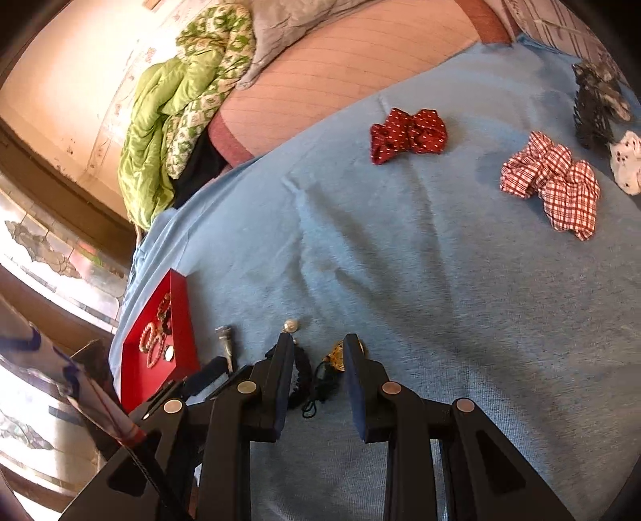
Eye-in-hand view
How far away from the viewer does pixel (264, 437) sit? [cm] Round it.
Around 6 cm.
Which of these two is further from the camera: pixel (319, 80), pixel (441, 310)?
Pixel (319, 80).
Which is the closer of the two, pixel (199, 216) or pixel (385, 131)?
Pixel (385, 131).
Check if pixel (490, 189) is closer to camera than pixel (212, 328). Write 1 for yes and 0 for no.
1
need distance pixel (319, 80) to pixel (385, 131)
[cm] Round it.
Around 30 cm.
What is the distance between pixel (490, 189) and pixel (199, 216), measured point to point? [cm] Round it.
Around 56 cm.
